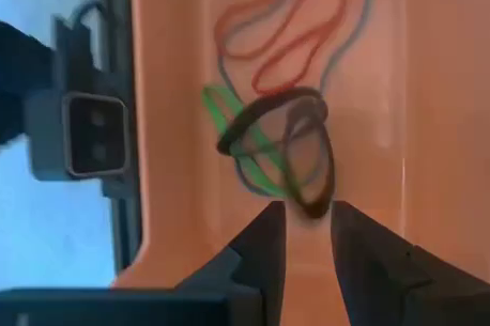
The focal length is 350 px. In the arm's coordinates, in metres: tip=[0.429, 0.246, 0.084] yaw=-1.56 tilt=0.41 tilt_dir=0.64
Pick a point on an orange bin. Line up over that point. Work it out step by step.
Orange bin: at (416, 93)
Spot straight below the gripper: (325, 192)
Gap right in the picture ≈ 0.046 m
Gap up in the picture ≈ 0.053 m
Picture right, in the arm's axes = (cos(yaw), sin(yaw)) = (cos(-1.56), sin(-1.56)) = (0.011, -1.000)
Picture up, in the arm's axes = (-sin(yaw), cos(yaw)) = (1.000, 0.011)
Move = gap right × picture right + gap up × picture up = 0.046 × (0.011, -1.000) + 0.053 × (1.000, 0.011) = (0.054, -0.045) m
Goal = tip + move = (0.429, 0.246) + (0.054, -0.045) = (0.483, 0.201) m
Length of the move = √(0.054² + (-0.045)²) = 0.070 m
Lined up already (within 0.02 m)? 0.070 ≥ 0.02, so no
